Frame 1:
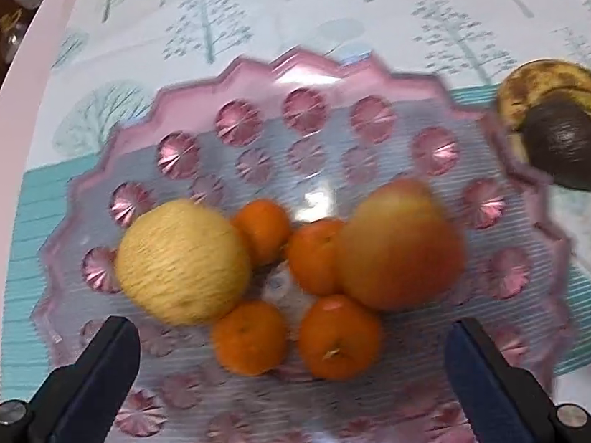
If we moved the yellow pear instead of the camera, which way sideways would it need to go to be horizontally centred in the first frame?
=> right
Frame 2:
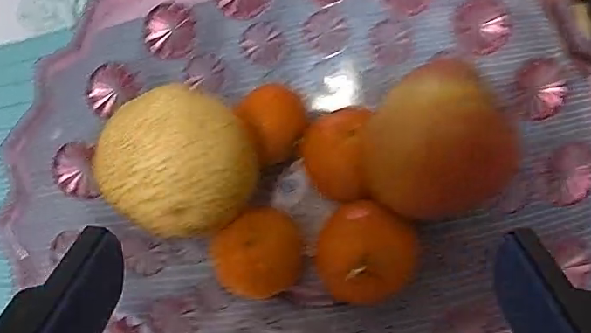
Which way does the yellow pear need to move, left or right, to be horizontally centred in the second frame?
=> right
